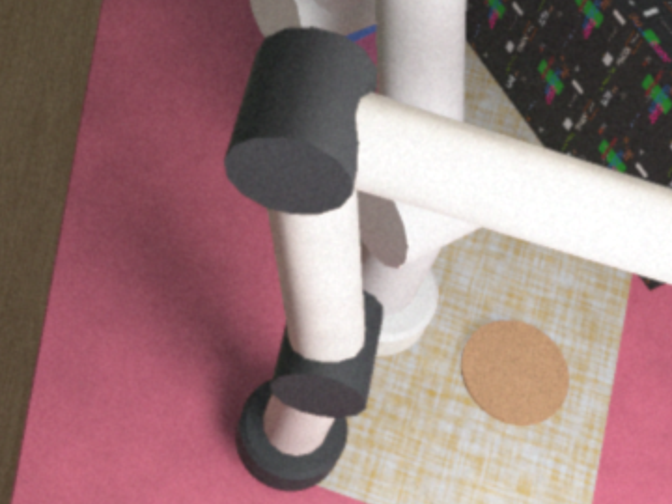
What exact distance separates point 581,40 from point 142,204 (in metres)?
0.38

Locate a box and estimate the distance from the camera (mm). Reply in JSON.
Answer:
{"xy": [618, 55], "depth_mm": 938}

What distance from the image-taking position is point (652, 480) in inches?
36.84

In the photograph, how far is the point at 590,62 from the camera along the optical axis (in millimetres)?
971

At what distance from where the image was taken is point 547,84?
103.3 cm

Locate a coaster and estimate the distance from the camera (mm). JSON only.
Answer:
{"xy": [514, 372], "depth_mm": 953}

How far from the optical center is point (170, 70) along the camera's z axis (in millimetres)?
1037

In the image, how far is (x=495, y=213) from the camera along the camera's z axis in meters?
0.57

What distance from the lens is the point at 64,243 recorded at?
93.7cm

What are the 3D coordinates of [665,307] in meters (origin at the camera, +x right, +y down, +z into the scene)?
(0.280, 0.047, 1.016)

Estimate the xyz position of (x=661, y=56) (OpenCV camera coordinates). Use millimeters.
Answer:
(247, -148, 898)

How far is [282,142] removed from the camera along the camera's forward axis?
51.7 centimetres

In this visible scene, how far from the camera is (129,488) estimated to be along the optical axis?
2.804 feet
